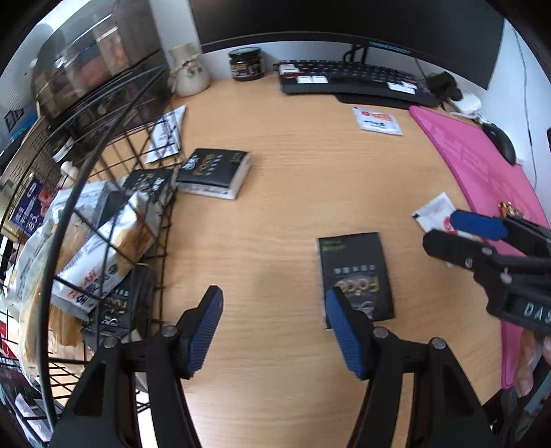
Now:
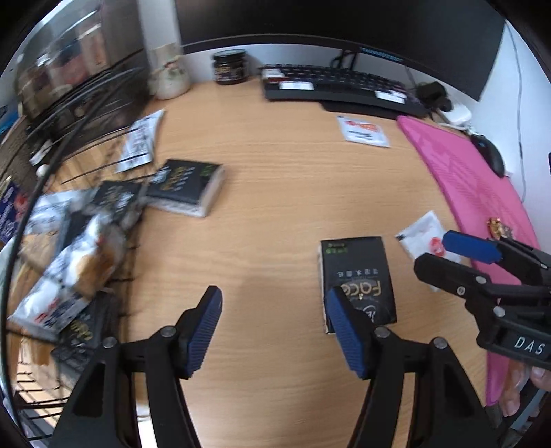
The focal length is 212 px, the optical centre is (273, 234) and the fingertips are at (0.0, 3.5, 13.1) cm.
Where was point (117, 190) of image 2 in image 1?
[148, 177]
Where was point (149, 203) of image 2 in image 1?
[181, 188]
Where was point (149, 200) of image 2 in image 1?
[180, 185]
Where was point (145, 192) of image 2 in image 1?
[176, 179]
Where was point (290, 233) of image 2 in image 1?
[312, 213]
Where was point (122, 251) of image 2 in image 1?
[157, 229]
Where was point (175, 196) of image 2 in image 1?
[205, 181]
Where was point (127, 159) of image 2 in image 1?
[155, 149]
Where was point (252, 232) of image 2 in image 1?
[277, 214]
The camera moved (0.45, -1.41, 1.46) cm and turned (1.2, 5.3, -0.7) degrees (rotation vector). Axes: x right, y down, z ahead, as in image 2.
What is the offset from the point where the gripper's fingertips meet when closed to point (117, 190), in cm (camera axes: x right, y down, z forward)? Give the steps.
Same point in image 1: (148, 177)
Lens distortion: too large to triangulate
Depth by eye: about 15.9 cm
Right of the camera: about -14.9 cm
Down from the camera: about -4.2 cm
Offset = (right, down, depth) - fingertips = (-14.9, -4.2, 15.9) - (0.0, 3.5, 13.1) = (-14.9, -7.7, 2.8) cm
Between the fingers? no
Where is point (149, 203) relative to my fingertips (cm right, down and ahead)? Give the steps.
Same point in image 1: (181, 188)
Lens distortion: noticeable, but triangulation still works here
Without the rotation = (181, 188) rotated by (-1.2, -5.3, 0.7) degrees = (158, 189)
Disparity in y = 189 - 203 = -14 px
Pixels from centre = 189 - 234 = -45 px
Depth = (focal length * move down - pixels from centre * move ahead) / disparity = (212 * (-1.41) - (-45) * 1.46) / (-14) = (-298.92 - (-65.7)) / (-14) = -233.22 / (-14) = 16.7 cm
Right of the camera: about -11.2 cm
Down from the camera: about -2.7 cm
Offset = (right, down, depth) - fingertips = (-11.2, -2.7, 16.7) - (0.0, 3.5, 13.1) = (-11.2, -6.2, 3.6) cm
Between the fingers? no
